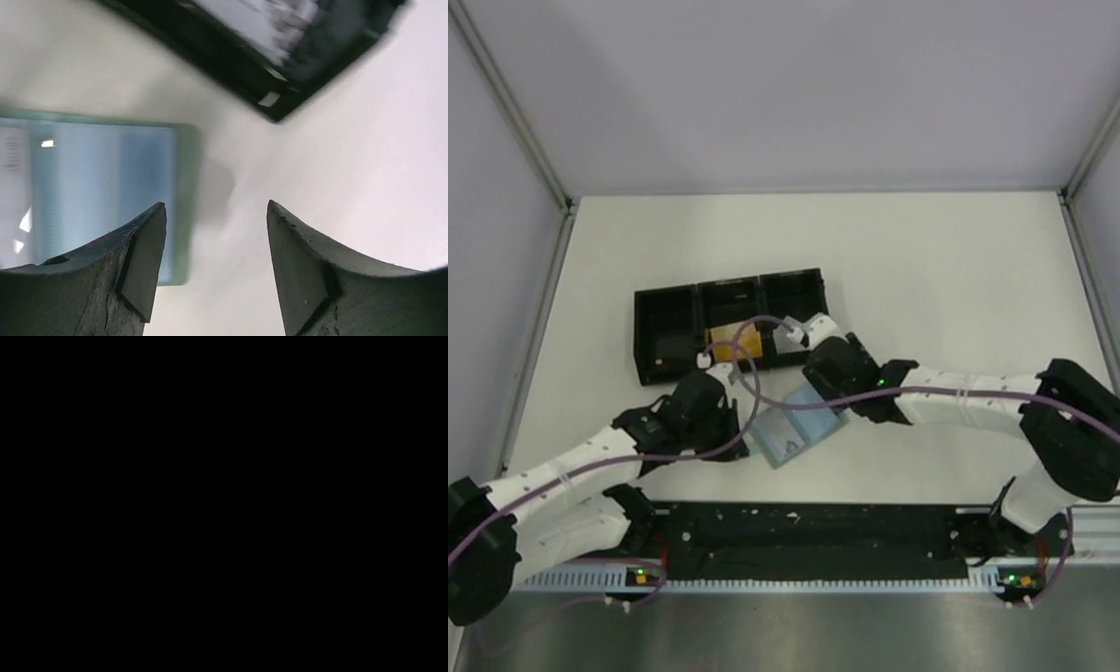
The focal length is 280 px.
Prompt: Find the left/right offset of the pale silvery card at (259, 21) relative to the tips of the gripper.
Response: For the pale silvery card at (259, 21): 2.5 centimetres right.

